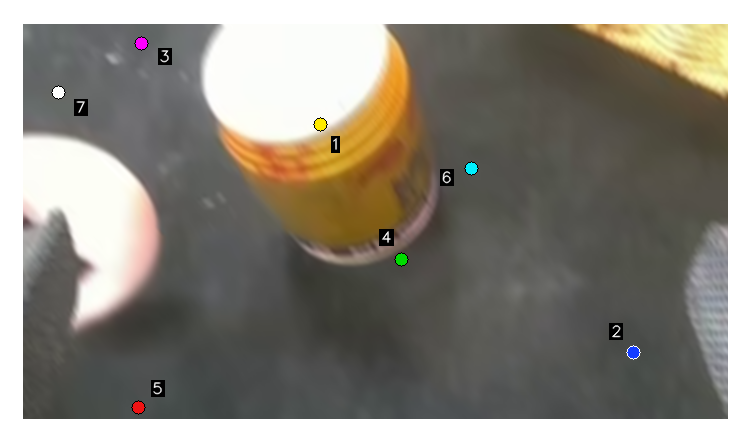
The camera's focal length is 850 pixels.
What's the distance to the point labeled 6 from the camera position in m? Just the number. 0.339
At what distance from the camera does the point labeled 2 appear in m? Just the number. 0.295
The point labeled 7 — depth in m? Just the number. 0.403
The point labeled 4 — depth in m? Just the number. 0.329
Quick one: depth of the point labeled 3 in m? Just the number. 0.404
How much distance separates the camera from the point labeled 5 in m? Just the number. 0.326
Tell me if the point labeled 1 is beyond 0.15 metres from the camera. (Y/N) Y
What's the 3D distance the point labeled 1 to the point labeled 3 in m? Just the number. 0.185
